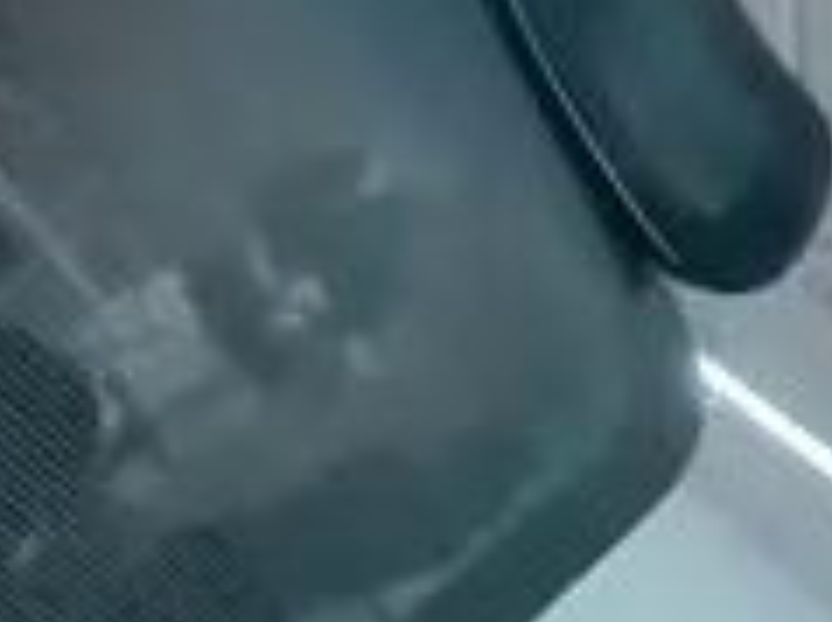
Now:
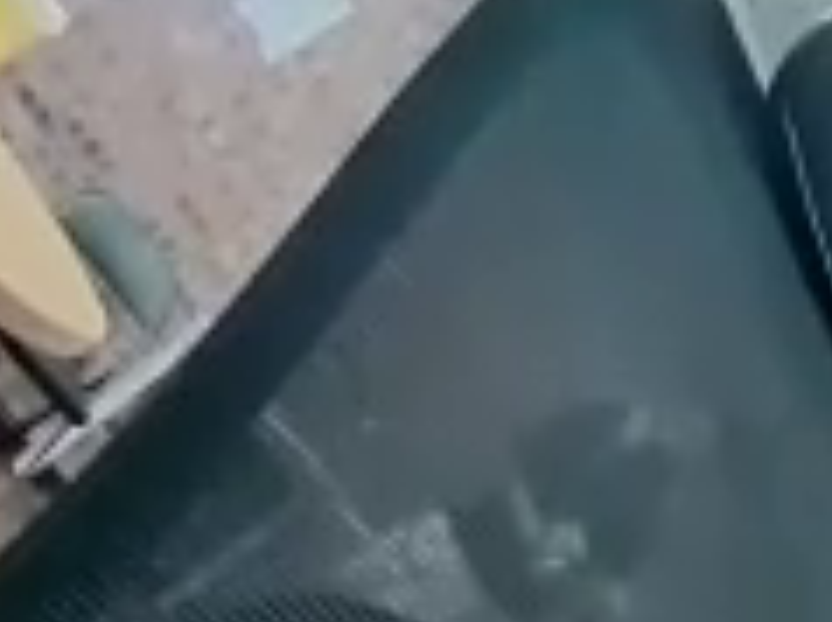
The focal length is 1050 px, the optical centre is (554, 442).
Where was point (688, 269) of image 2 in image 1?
out of view
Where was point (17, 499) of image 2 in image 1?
out of view
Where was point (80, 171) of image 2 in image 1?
out of view
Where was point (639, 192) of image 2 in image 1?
out of view
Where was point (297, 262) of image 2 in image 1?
out of view
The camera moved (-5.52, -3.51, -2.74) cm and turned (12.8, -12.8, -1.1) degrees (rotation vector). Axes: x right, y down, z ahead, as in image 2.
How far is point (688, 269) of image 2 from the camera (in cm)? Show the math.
In image 1: out of view, so can't triangulate
Depth by eye ≈ 40.9 cm
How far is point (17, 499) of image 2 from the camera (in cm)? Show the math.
In image 1: out of view, so can't triangulate
Depth by eye ≈ 238.9 cm
